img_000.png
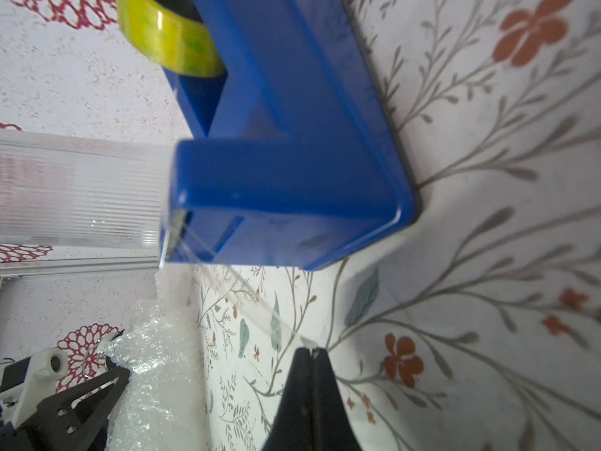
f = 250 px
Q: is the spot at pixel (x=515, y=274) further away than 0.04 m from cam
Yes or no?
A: Yes.
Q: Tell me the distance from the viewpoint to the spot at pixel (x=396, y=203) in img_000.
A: 0.071 m.
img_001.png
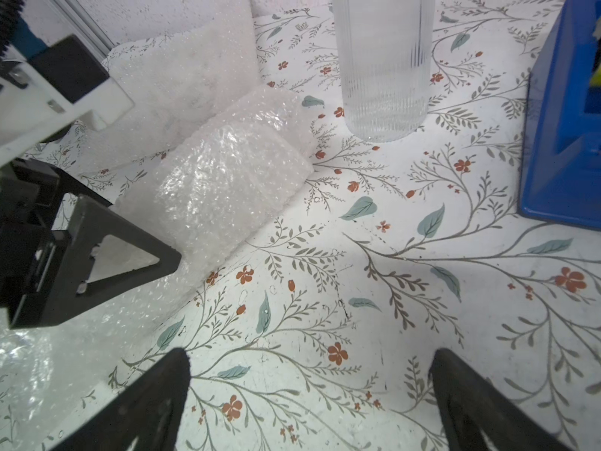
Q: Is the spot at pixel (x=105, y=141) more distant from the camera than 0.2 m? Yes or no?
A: Yes.
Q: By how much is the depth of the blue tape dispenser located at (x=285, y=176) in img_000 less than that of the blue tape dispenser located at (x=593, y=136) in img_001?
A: 0.071 m.
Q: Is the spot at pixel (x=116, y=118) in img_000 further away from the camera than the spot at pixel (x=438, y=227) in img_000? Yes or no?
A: Yes.
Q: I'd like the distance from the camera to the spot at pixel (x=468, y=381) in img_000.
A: 0.067 m.
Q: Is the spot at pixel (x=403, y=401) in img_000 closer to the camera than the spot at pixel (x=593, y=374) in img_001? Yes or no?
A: Yes.
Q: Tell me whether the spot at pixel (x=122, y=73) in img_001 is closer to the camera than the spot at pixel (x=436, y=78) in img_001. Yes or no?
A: No.
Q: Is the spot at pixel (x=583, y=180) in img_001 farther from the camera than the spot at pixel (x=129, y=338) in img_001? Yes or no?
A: No.
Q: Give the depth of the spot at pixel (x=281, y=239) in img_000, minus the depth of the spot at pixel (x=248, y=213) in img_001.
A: -0.159 m.
